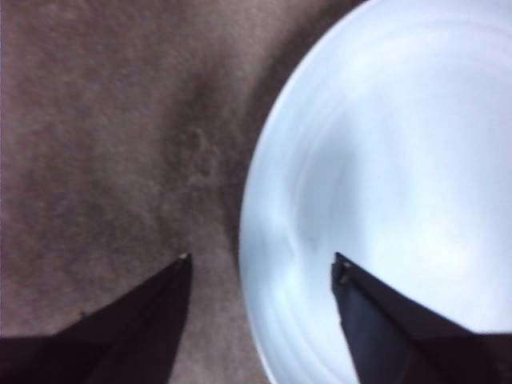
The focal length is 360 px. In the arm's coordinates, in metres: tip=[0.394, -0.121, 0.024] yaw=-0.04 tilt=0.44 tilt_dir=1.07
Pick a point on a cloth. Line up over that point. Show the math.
Cloth: pixel (138, 102)
Spot straight below the gripper: (261, 266)
Offset right in the picture ≈ -0.045 m
Offset up in the picture ≈ 0.060 m
Picture right, in the arm's axes = (cos(yaw), sin(yaw)) = (cos(-0.04), sin(-0.04)) = (0.999, -0.040)
Picture up, in the arm's axes = (-sin(yaw), cos(yaw)) = (0.040, 0.999)
Move = offset right * picture right + offset up * picture up = -0.045 * (0.999, -0.040) + 0.060 * (0.040, 0.999) = (-0.043, 0.062) m
New position = tip + move = (0.394, -0.121) + (-0.043, 0.062) = (0.351, -0.059) m
Distance to move = sqrt((-0.043)^2 + 0.062^2) = 0.075 m
Already lined up (within 0.02 m)? 0.075 >= 0.02, so no
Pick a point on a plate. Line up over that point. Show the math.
Plate: pixel (381, 166)
Spot straight below the gripper: (261, 266)
Offset right in the picture ≈ 0.052 m
Offset up in the picture ≈ 0.038 m
Picture right, in the arm's axes = (cos(yaw), sin(yaw)) = (cos(-0.04), sin(-0.04)) = (0.999, -0.040)
Picture up, in the arm's axes = (-sin(yaw), cos(yaw)) = (0.040, 0.999)
Move = offset right * picture right + offset up * picture up = 0.052 * (0.999, -0.040) + 0.038 * (0.040, 0.999) = (0.053, 0.036) m
New position = tip + move = (0.394, -0.121) + (0.053, 0.036) = (0.447, -0.085) m
Distance to move = sqrt(0.053^2 + 0.036^2) = 0.064 m
Already lined up (within 0.02 m)? 0.064 >= 0.02, so no
